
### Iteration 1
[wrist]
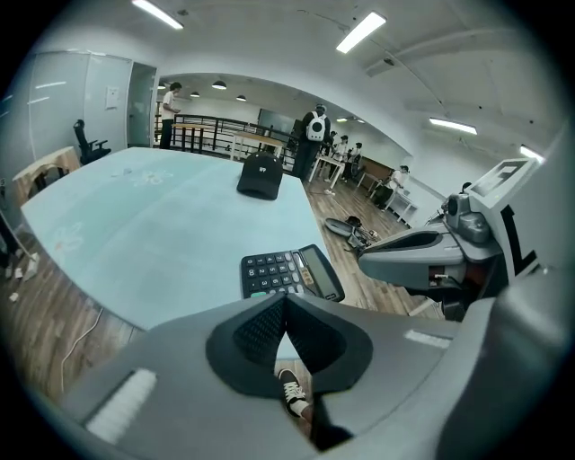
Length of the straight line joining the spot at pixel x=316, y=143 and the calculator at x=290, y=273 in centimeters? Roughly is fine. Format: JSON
{"value_cm": 277}

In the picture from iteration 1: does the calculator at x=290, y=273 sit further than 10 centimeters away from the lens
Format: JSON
{"value": true}

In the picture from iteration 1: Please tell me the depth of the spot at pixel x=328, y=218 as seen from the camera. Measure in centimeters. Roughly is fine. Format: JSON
{"value_cm": 194}


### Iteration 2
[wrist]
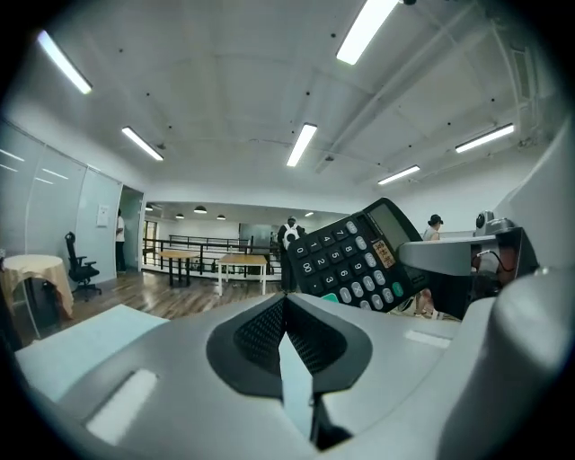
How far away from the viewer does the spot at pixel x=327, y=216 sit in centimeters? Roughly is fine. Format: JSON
{"value_cm": 635}

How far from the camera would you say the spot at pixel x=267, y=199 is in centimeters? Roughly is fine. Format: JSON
{"value_cm": 374}

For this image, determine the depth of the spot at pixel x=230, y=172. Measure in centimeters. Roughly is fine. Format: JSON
{"value_cm": 356}

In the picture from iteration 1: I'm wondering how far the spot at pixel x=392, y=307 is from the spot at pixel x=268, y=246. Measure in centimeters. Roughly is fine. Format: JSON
{"value_cm": 174}

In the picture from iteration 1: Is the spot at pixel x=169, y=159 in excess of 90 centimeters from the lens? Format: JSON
{"value": false}

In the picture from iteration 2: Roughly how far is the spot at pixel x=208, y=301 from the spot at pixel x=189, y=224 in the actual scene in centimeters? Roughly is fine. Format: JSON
{"value_cm": 529}

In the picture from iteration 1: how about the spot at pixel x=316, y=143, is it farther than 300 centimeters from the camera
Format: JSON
{"value": false}

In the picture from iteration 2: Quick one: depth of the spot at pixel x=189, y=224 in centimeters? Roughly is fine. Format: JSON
{"value_cm": 587}

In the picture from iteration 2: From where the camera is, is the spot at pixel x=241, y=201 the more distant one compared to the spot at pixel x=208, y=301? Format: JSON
{"value": true}

